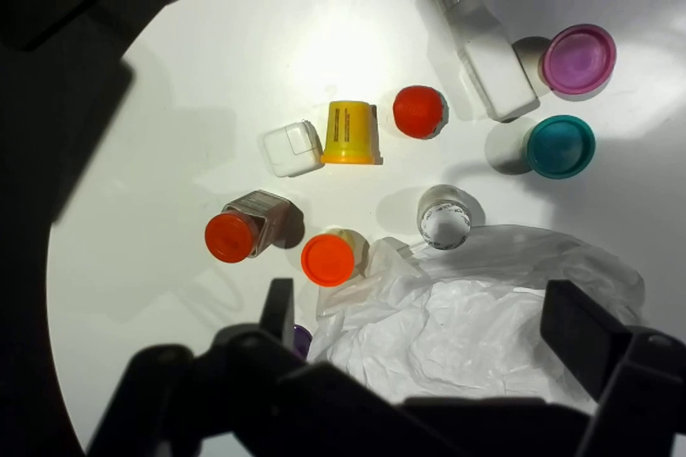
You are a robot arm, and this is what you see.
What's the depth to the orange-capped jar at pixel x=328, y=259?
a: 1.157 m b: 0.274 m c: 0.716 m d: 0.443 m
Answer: d: 0.443 m
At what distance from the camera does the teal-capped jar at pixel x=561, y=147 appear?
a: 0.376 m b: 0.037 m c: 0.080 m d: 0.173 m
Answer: a: 0.376 m
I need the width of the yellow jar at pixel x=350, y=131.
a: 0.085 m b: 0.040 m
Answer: b: 0.040 m
